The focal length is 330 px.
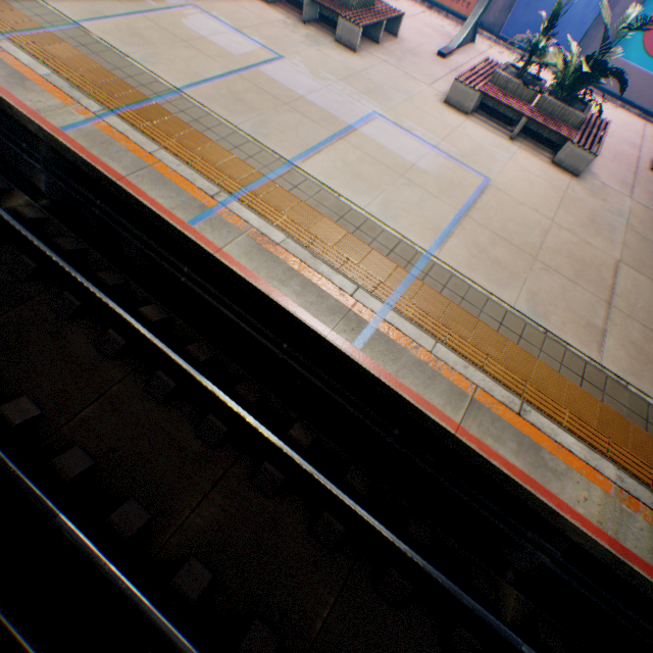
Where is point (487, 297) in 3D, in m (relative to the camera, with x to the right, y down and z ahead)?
(2.64, -0.48, 5.36)

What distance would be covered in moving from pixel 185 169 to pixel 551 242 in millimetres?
6972

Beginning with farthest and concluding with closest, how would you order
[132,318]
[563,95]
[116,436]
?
[563,95] → [132,318] → [116,436]

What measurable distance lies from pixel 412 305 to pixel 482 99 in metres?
7.61

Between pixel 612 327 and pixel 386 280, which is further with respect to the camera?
pixel 612 327

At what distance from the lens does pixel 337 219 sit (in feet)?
18.2

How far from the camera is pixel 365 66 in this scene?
8961 mm

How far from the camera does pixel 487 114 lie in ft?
29.6

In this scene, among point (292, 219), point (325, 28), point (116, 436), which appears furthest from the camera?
point (325, 28)

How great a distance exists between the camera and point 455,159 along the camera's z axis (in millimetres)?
7391

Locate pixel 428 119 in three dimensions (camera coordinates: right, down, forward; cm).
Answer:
(252, -513, 811)

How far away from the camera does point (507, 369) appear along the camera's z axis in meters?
4.66

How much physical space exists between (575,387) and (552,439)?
1044 mm

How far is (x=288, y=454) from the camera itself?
430cm

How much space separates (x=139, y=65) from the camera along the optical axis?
6.70m

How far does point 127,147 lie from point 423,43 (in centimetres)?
1076

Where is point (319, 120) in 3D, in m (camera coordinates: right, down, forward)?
(-0.14, -4.42, 7.02)

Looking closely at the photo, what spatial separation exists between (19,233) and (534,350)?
844 centimetres

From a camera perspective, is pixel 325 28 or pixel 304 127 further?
pixel 325 28

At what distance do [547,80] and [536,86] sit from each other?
4.67 m

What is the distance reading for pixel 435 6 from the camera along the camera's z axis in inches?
509

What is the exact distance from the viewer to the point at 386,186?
248 inches
